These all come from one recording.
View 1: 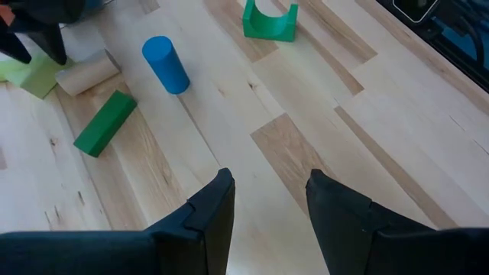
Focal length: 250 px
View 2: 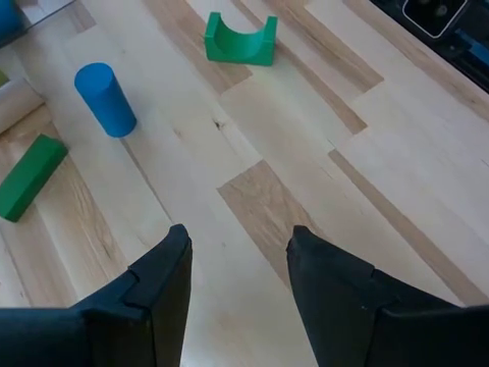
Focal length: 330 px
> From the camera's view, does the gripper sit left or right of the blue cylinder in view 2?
right
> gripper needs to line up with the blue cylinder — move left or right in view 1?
left
